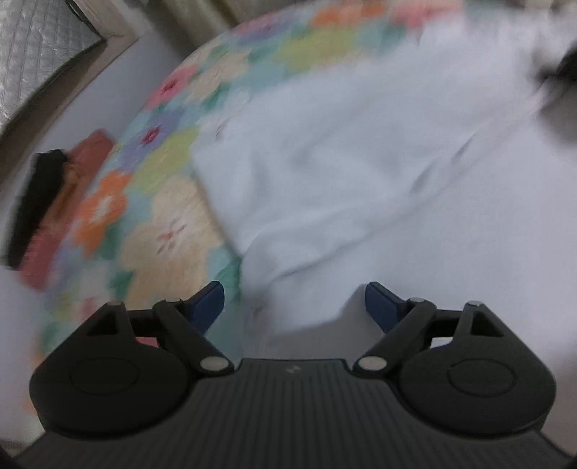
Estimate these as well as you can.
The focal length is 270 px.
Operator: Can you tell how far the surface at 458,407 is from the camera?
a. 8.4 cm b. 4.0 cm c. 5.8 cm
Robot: b
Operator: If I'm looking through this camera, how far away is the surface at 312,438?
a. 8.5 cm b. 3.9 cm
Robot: b
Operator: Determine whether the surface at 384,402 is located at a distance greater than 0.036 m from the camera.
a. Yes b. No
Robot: a
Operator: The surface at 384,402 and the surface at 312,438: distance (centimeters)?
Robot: 1.8 cm
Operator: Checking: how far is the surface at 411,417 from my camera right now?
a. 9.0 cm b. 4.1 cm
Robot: b
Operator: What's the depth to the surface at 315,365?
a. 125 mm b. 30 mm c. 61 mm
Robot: c
